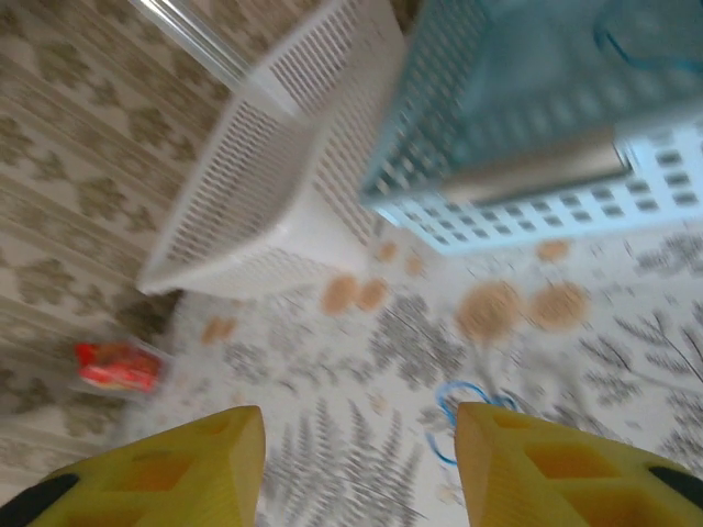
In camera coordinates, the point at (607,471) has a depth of 2.5 in.
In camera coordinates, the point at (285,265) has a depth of 13.5 in.
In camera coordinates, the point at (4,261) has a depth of 21.9 in.
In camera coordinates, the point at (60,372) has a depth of 23.2 in.
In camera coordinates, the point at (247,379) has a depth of 15.9 in.
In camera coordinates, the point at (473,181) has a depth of 7.9 in.
